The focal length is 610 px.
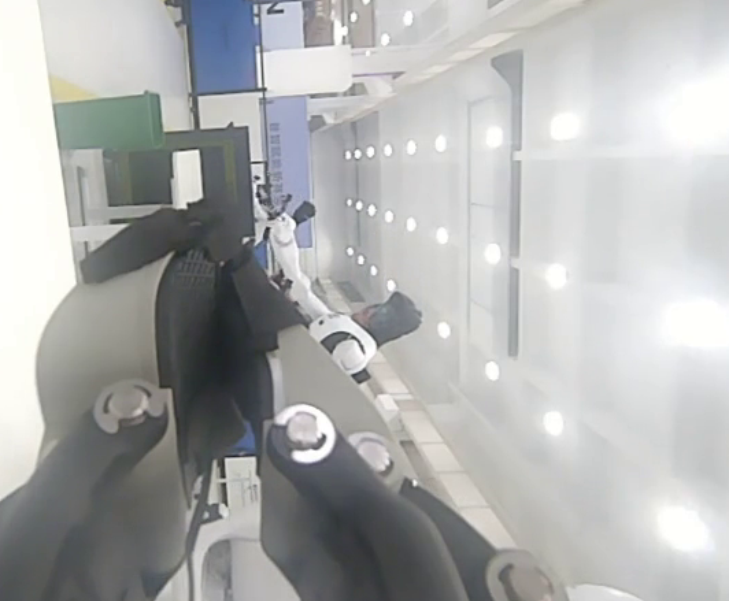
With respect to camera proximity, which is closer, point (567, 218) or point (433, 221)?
point (567, 218)

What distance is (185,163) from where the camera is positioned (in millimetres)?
2415

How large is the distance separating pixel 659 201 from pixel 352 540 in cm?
524.4

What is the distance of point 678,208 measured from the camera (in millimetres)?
4770

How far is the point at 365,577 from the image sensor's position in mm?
78

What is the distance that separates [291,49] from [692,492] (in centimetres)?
498.1

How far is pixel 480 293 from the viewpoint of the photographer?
6595 mm

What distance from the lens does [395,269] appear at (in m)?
6.87

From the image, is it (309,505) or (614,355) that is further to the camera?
(614,355)

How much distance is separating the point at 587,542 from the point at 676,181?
295.9 centimetres

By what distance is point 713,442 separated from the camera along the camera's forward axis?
4741 millimetres

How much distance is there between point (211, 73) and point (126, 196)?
11.853 ft

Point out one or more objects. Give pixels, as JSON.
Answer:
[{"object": "thin black zip tie", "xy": [189, 585]}]

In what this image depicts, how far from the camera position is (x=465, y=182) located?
22.097ft

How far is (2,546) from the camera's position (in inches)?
2.63

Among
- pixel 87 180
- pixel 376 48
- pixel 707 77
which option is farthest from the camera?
pixel 376 48

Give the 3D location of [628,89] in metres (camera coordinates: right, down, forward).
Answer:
(1.856, -1.594, 5.048)

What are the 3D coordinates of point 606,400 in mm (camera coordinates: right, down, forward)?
(1786, 769, 5412)
